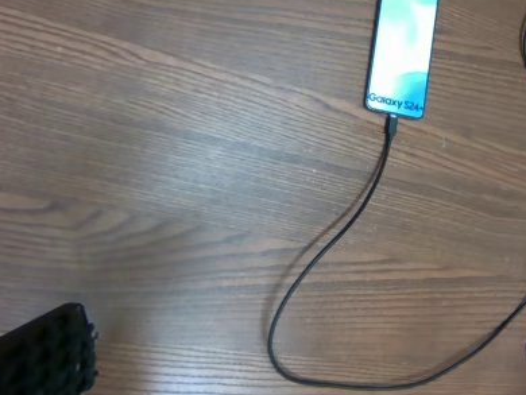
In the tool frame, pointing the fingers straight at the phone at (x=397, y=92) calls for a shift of 10.6 cm right and 6.3 cm down.
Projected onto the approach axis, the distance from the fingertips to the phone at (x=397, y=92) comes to 41.9 cm.
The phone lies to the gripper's right.
